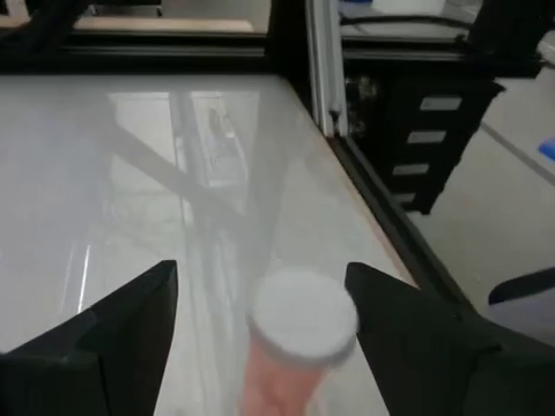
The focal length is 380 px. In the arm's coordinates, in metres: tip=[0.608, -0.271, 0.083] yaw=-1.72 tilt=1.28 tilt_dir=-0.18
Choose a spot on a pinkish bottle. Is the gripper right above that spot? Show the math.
Pinkish bottle: pixel (296, 339)
Spot straight below the gripper: (241, 378)
Error right in the image ≈ 0.002 m
Error up in the image ≈ -0.030 m (measured in the arm's xy plane; from this camera angle, the point appears above the landing spot)
Image right, in the arm's axes = (cos(yaw), sin(yaw)) = (cos(-1.72), sin(-1.72)) = (-0.149, -0.989)
Image up, in the arm's axes = (-sin(yaw), cos(yaw)) = (0.989, -0.149)
Move = error right × image right + error up × image up = 0.002 × (-0.149, -0.989) + (-0.030) × (0.989, -0.149) = (-0.030, 0.002) m
Goal = tip + move = (0.608, -0.271) + (-0.030, 0.002) = (0.578, -0.269) m
Distance to move = √((-0.030)² + 0.002²) = 0.030 m
Lined up (within 0.02 m)? 0.030 ≥ 0.02, so no
